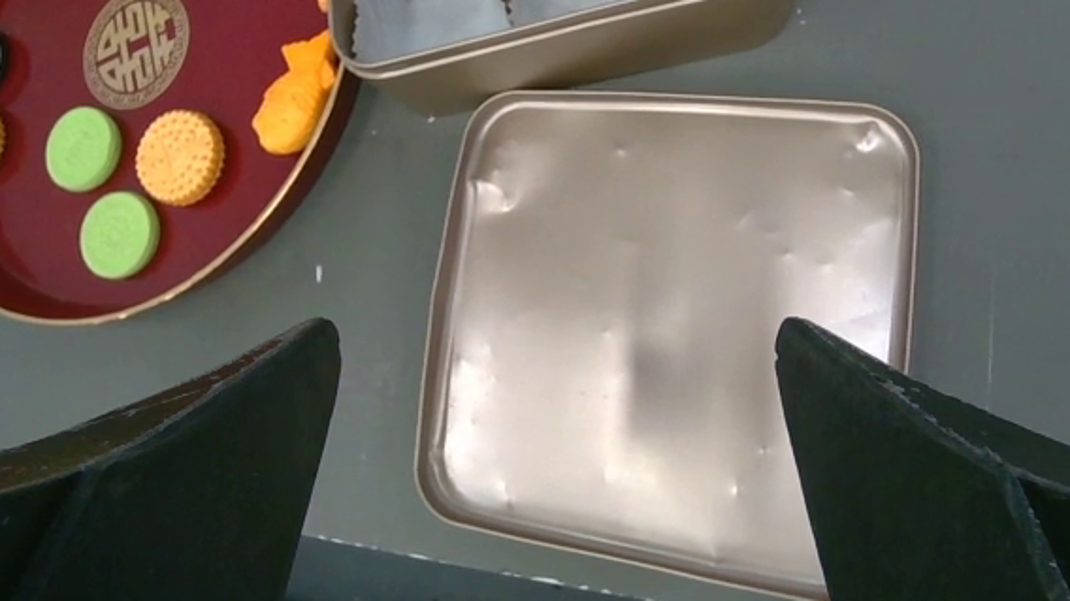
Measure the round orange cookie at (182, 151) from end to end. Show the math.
Physical span ≈ 4.8 cm
Edges: (158, 201), (202, 113)
Apparent span = sqrt((202 - 158)^2 + (201 - 113)^2) = 98 px
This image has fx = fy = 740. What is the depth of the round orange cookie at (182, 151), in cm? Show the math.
Distance = focal length * physical span / apparent span = 740 * 4.8 / 98 = 36.2 cm
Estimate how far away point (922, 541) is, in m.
0.09
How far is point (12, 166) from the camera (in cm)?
40.5
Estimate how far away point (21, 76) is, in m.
0.41
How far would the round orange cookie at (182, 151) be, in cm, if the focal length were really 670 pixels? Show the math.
Distance = focal length * physical span / apparent span = 670 * 4.8 / 98 = 32.8 cm
